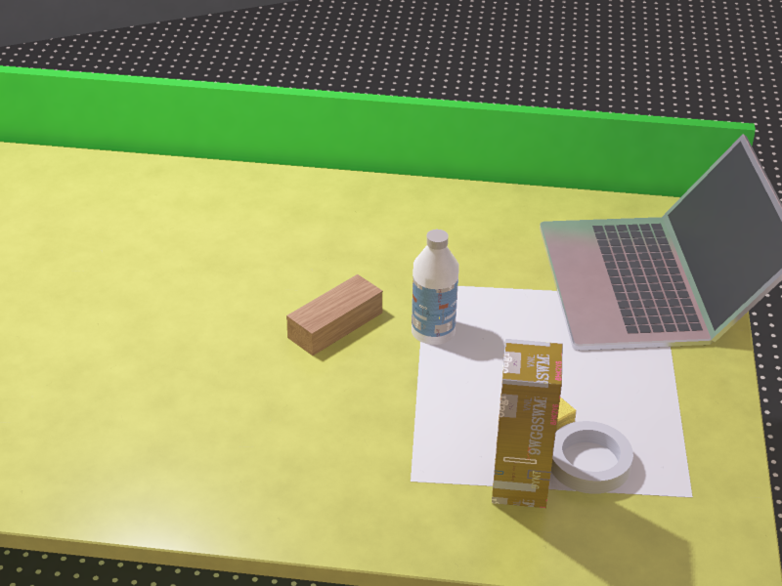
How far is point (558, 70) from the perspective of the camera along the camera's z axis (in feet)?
13.02

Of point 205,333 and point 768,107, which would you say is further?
point 768,107

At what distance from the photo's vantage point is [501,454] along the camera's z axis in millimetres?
1656

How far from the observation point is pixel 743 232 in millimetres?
1989

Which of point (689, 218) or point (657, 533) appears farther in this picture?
point (689, 218)

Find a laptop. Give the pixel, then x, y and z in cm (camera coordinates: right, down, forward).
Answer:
(672, 262), at (43.5, -4.8, 208.7)

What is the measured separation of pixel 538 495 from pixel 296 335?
1.457ft

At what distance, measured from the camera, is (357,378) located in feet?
6.21

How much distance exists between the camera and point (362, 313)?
6.448ft

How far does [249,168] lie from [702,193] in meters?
0.75

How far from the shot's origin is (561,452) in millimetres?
1751

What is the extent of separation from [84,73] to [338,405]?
80.7 centimetres

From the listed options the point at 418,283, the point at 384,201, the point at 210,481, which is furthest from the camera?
the point at 384,201

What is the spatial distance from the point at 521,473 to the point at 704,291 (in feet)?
1.66

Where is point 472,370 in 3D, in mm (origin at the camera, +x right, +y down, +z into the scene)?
(115, 110, 1907)

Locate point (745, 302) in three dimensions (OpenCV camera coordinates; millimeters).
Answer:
(504, 13, 1920)

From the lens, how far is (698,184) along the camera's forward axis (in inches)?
84.06

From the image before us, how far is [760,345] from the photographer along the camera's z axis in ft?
9.94
